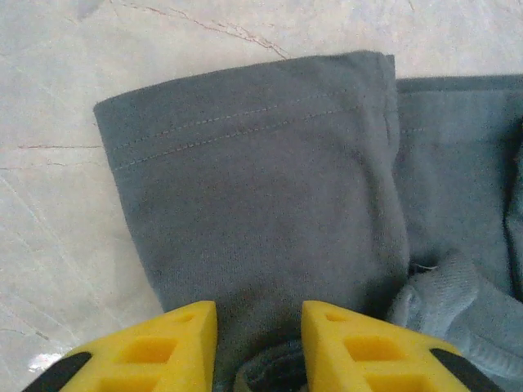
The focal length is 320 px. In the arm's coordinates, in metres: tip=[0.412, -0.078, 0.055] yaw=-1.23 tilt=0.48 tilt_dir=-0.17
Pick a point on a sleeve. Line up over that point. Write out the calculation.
Sleeve: at (254, 188)
Where the gripper would land: (254, 310)
Gap right in the picture ≈ 0.002 m
Gap up in the picture ≈ 0.038 m
Picture right, in the arm's axes = (cos(yaw), sin(yaw)) = (cos(-1.23), sin(-1.23)) = (0.334, -0.942)
Picture up, in the arm's axes = (-sin(yaw), cos(yaw)) = (0.942, 0.334)
Move = gap right × picture right + gap up × picture up = 0.002 × (0.334, -0.942) + 0.038 × (0.942, 0.334) = (0.036, 0.011) m
Goal = tip + move = (0.412, -0.078) + (0.036, 0.011) = (0.448, -0.067) m
Distance to move = √(0.036² + 0.011²) = 0.038 m
Already lined up (within 0.02 m)? 0.038 ≥ 0.02, so no
